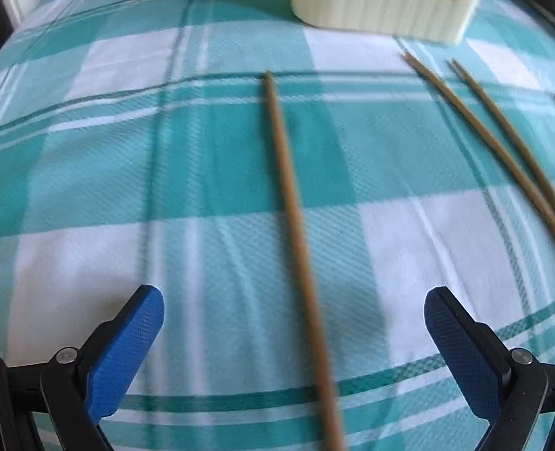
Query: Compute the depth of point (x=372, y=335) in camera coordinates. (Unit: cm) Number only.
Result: 11.7
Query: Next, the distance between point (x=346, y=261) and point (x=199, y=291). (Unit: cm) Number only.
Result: 6.2
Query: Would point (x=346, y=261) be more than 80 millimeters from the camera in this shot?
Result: yes
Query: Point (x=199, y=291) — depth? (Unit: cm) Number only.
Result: 12.2
